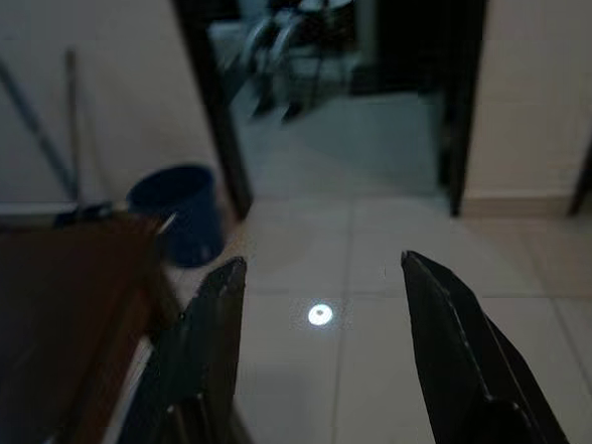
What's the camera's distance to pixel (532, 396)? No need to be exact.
7 centimetres
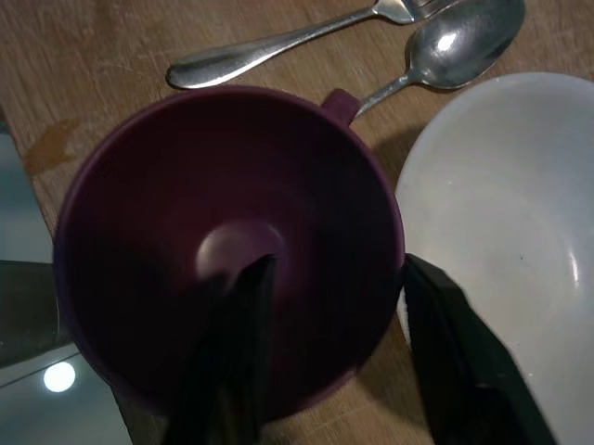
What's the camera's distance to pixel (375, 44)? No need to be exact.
20 centimetres
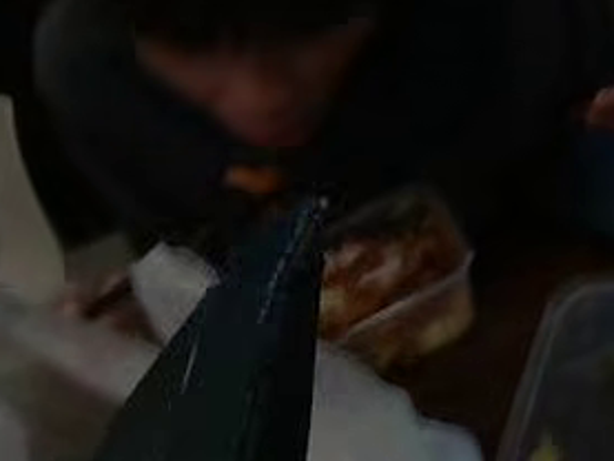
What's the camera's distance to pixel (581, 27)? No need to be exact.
56 centimetres
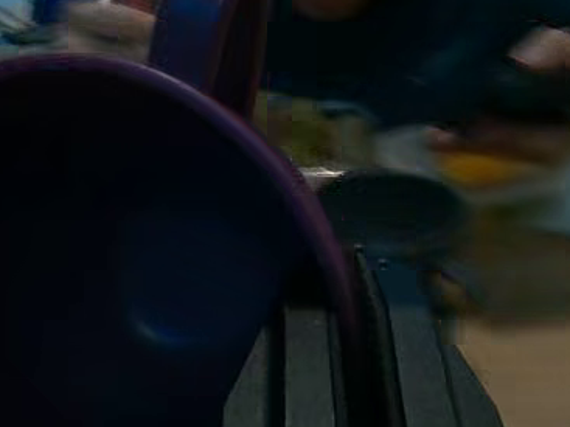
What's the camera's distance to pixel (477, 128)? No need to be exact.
40 centimetres
